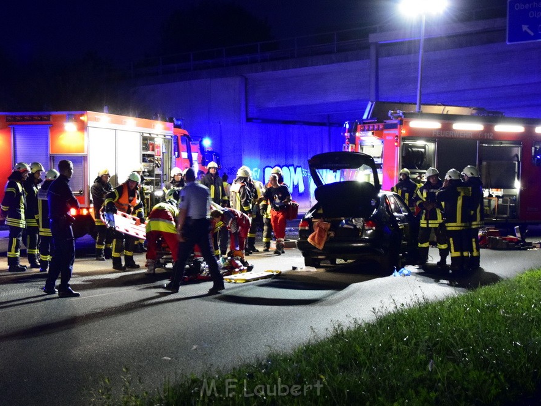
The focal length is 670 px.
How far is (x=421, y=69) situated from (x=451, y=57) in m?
2.60

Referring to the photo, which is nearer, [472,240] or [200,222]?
[200,222]

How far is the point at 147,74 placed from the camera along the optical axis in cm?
3679

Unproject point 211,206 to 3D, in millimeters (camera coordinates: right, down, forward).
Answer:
(-991, 67, 11363)

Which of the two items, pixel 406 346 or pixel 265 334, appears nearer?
pixel 406 346

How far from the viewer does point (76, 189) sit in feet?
47.0

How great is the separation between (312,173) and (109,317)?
220 inches

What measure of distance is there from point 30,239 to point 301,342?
7.04 metres

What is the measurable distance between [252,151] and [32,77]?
11747mm

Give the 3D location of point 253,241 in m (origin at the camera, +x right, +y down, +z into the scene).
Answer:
(-0.38, 0.84, 14.86)

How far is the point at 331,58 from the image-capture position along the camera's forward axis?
29976mm

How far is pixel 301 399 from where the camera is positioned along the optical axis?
4.46 m

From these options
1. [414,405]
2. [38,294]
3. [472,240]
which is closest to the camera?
[414,405]

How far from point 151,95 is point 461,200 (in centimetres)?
2677

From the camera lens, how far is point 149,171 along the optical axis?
16540 millimetres

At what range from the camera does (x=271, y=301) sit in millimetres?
8782

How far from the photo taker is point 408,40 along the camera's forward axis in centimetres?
2833

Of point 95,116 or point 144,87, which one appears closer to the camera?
point 95,116

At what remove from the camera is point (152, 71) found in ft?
120

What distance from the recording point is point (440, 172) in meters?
17.1

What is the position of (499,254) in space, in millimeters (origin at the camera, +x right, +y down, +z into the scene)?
(4889, 1092, 14480)

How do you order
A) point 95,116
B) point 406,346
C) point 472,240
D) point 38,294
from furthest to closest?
point 95,116 → point 472,240 → point 38,294 → point 406,346

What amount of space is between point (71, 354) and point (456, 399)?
3441 mm
